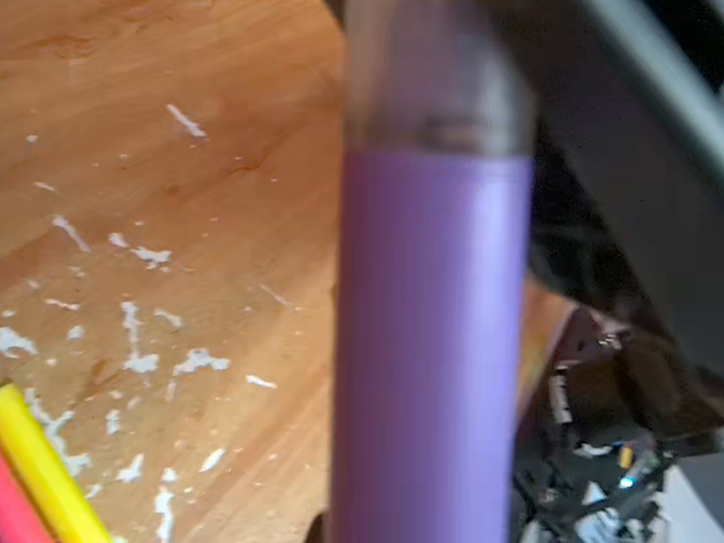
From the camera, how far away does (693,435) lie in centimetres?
42.1

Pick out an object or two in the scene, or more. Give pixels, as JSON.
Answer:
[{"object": "clear cap", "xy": [417, 35]}, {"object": "purple pen", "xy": [426, 422]}]

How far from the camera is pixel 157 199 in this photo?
364 millimetres

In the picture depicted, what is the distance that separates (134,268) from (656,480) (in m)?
0.457

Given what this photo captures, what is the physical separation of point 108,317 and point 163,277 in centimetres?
3.6

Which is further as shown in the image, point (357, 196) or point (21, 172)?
point (21, 172)

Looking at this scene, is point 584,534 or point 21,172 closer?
point 21,172

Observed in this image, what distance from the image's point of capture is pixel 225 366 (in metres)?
0.357

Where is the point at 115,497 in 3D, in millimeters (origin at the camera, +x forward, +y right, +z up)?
(305, -111, -93)

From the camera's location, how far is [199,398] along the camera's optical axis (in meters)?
0.342

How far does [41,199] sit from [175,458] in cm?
13.9

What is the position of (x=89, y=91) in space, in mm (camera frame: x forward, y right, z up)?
(359, -157, 99)

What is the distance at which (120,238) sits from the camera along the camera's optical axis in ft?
1.125

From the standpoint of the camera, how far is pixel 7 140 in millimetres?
322

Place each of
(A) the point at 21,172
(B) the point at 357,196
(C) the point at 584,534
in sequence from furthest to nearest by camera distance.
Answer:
(C) the point at 584,534 > (A) the point at 21,172 > (B) the point at 357,196

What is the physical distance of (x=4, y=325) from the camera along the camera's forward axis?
0.297 metres

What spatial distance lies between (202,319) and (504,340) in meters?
0.320

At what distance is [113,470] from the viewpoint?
0.308 meters
